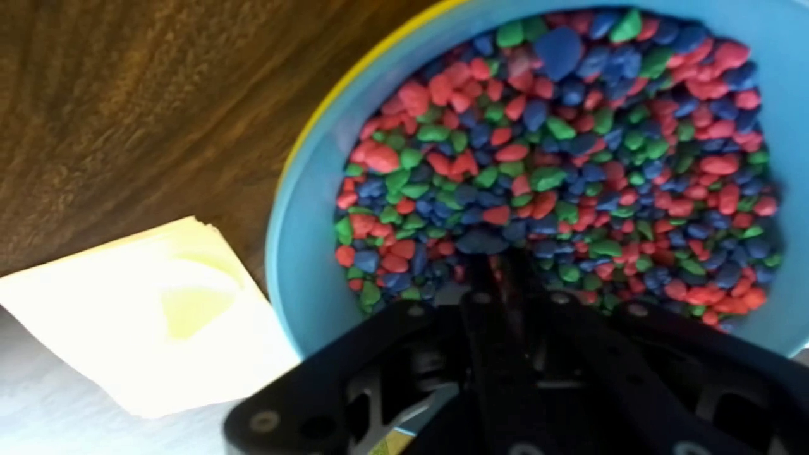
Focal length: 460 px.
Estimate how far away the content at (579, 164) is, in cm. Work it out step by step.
Real span ≈ 13.3 cm
Endpoints: (351, 153), (768, 174)
Span in the image = √((768 - 351)² + (174 - 153)²) = 418 px
Distance = focal length × real span / span in the image = 460 × 13.3 / 418 = 14.6 cm
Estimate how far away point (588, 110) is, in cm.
13.3
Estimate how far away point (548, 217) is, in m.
0.152
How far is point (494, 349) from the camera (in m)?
0.097
